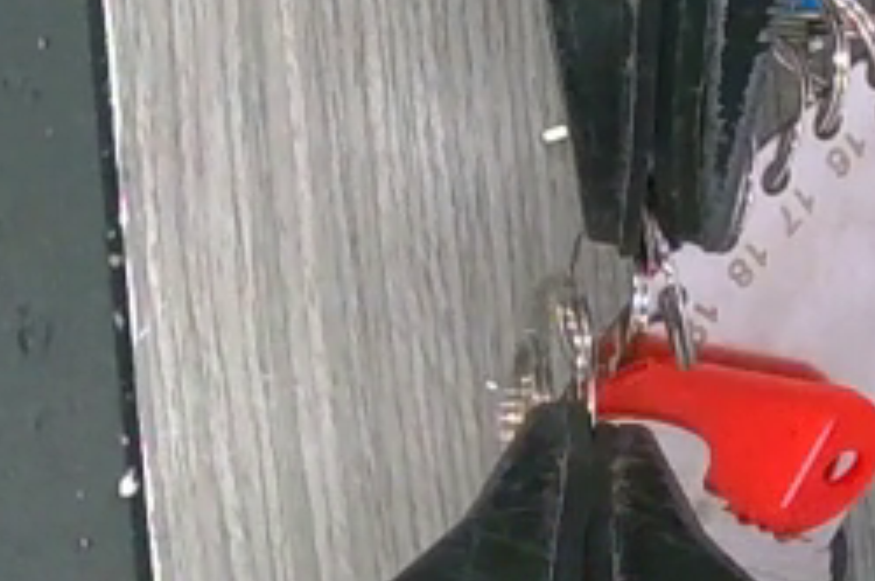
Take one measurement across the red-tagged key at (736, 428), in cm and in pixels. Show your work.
True size ≈ 1.7 cm
Endpoints: (707, 487), (769, 362)
Size in the image = sqrt((769 - 707)^2 + (487 - 362)^2) = 140 px
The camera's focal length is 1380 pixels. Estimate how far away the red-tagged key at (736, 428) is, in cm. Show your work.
Depth = focal length * true size / size in the image = 1380 * 1.7 / 140 = 16.8 cm
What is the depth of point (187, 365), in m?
0.224
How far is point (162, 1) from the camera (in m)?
0.225
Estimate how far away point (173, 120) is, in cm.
22.4
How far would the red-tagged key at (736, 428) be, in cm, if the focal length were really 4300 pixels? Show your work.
Depth = focal length * true size / size in the image = 4300 * 1.7 / 140 = 52.2 cm
